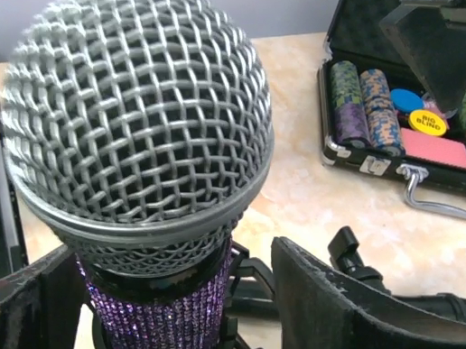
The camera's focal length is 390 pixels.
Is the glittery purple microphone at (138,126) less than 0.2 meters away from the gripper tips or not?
yes

